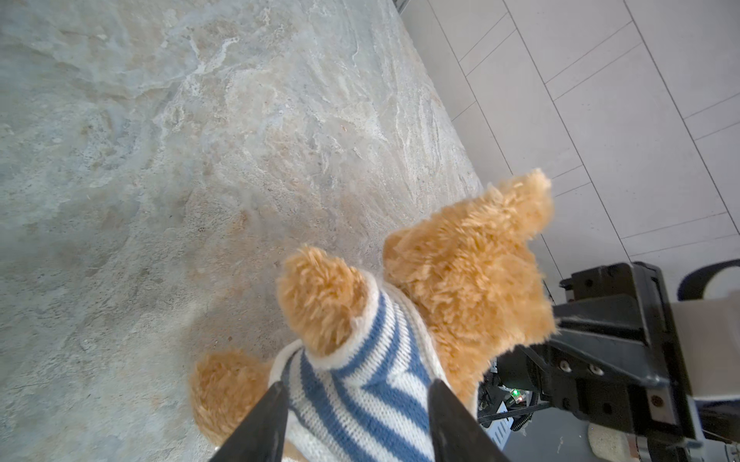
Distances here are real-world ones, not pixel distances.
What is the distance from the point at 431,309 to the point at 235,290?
0.21 meters

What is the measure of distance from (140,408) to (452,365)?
0.24 metres

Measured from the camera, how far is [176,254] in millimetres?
250

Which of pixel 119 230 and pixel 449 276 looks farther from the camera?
pixel 119 230

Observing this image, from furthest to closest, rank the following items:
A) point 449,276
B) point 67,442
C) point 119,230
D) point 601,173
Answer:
point 601,173
point 119,230
point 67,442
point 449,276

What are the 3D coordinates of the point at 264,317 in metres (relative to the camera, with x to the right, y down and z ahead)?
(-0.100, 0.072, 0.278)

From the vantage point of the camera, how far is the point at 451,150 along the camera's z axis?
23.41 inches

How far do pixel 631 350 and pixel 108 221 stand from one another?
40.3 centimetres

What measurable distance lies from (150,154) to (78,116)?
0.06 metres

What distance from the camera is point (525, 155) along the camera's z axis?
606 mm

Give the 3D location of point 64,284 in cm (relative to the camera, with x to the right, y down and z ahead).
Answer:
(-23.1, 2.8, 20.4)

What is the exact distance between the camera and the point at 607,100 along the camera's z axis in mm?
488

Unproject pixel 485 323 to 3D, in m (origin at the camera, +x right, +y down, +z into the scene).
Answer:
(0.074, 0.042, 0.149)

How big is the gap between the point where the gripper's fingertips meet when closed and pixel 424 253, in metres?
0.09

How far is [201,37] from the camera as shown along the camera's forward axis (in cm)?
32.4

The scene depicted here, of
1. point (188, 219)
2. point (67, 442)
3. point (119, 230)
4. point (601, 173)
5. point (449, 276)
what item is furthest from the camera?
point (601, 173)

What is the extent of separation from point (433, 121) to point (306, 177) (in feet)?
1.23

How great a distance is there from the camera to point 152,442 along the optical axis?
207 millimetres

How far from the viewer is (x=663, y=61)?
430 millimetres

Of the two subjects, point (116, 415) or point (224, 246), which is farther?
point (224, 246)

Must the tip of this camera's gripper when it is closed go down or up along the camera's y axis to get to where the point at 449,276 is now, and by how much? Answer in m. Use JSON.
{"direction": "up", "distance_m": 0.034}

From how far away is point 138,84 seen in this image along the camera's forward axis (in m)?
0.27

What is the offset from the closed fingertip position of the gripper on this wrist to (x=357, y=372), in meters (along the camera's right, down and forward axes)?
(0.001, 0.004, 0.025)

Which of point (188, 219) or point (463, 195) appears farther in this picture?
point (463, 195)

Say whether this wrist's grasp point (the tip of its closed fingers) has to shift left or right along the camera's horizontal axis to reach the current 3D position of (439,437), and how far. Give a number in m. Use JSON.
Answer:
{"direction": "right", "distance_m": 0.026}

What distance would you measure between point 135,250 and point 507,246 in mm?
300

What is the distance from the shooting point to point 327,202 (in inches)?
14.32
